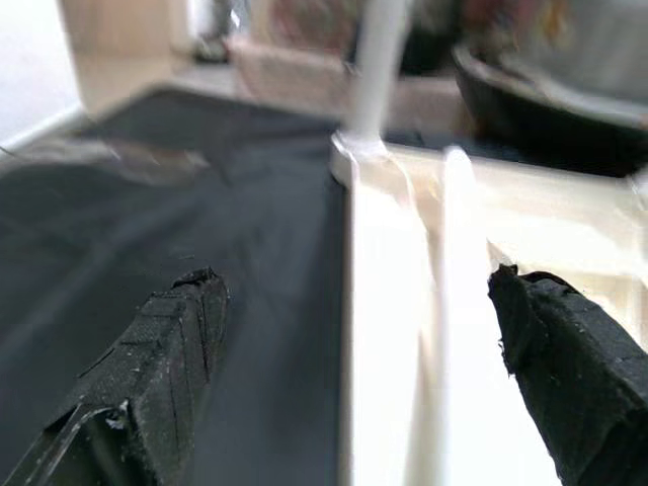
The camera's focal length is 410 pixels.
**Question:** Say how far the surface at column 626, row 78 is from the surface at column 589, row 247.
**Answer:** Roughly 0.255 m.

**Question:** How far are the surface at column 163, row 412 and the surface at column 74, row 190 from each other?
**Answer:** Roughly 0.366 m.

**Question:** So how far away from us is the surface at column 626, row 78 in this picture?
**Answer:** Roughly 0.476 m.

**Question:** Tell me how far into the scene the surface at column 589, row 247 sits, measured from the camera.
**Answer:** Roughly 0.359 m.

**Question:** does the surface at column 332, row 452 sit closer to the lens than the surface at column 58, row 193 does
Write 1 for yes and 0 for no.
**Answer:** 1

